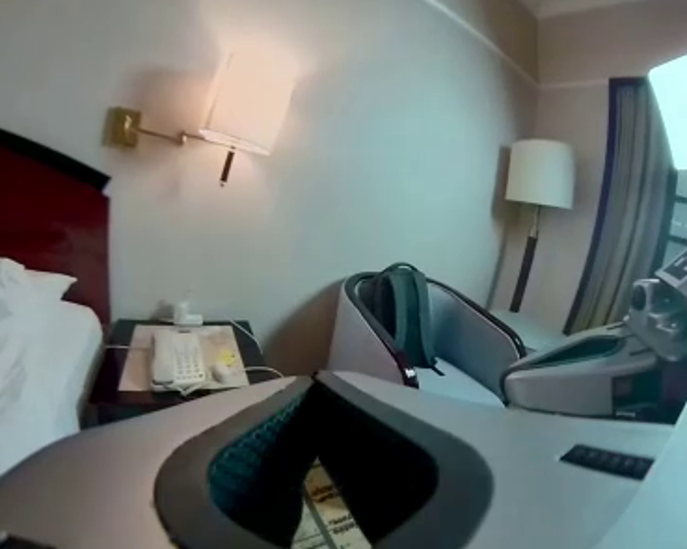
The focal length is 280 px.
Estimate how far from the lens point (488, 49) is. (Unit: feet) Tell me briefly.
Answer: Point (488, 49) sits 4.4 ft from the camera.
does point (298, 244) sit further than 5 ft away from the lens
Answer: no
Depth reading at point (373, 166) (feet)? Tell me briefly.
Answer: From the lens, point (373, 166) is about 4.0 ft away.
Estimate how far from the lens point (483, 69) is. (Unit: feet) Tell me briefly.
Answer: Point (483, 69) lies at roughly 4.5 ft from the camera.
